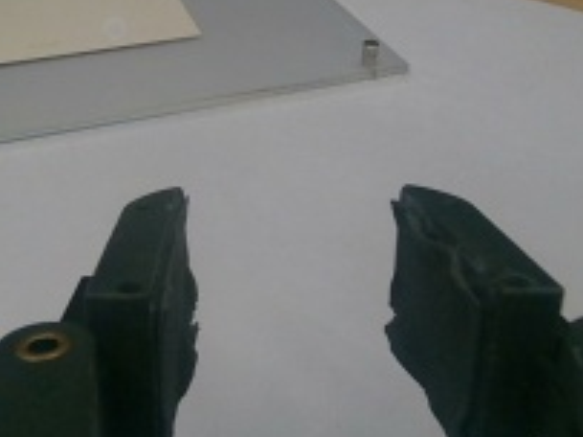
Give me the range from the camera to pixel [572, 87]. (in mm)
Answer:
316
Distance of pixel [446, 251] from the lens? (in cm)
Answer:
8.3
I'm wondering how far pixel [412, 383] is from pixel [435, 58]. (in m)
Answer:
0.205
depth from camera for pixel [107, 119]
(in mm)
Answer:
271
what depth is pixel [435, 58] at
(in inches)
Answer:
13.1
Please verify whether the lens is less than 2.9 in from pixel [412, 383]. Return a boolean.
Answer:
false
